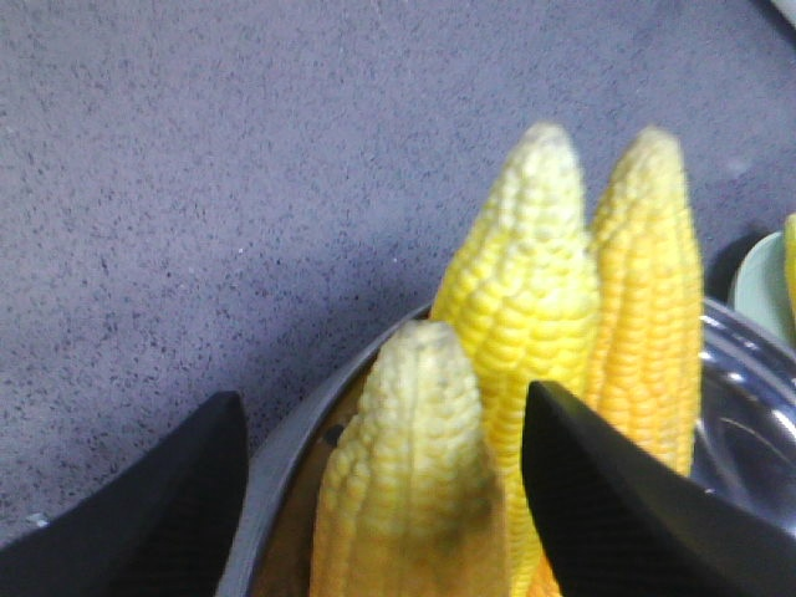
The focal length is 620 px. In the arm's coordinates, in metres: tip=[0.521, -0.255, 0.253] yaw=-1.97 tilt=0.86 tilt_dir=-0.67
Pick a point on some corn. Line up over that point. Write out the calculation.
Corn: at (411, 519)
Spot straight below the gripper: (385, 427)
Error right in the picture ~ 0.007 m
Error up in the picture ~ -0.016 m
Picture right, in the arm's axes = (cos(yaw), sin(yaw)) = (cos(-1.97), sin(-1.97)) = (-0.389, -0.921)
Picture up, in the arm's axes = (-sin(yaw), cos(yaw)) = (0.921, -0.389)
Move = error right * picture right + error up * picture up = 0.007 * (-0.389, -0.921) + (-0.016) * (0.921, -0.389) = (-0.017, 0.000) m
New position = tip + move = (0.521, -0.255) + (-0.017, 0.000) = (0.504, -0.255) m
Length of the move = sqrt((-0.017)**2 + 0.000**2) = 0.017 m
Lined up already (within 0.02 m)? 0.017 < 0.02, so yes
